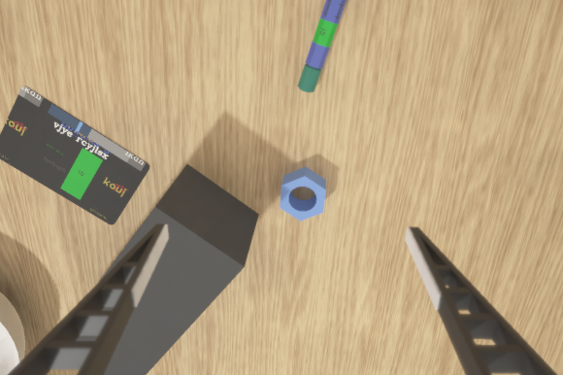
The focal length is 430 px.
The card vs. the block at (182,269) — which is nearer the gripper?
block
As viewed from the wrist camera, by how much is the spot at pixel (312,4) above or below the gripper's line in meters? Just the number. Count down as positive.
-0.061
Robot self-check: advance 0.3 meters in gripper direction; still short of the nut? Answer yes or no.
No
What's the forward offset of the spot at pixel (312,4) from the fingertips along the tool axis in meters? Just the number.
0.119
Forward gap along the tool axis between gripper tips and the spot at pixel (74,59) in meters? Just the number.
0.129
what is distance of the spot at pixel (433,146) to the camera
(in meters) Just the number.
0.246
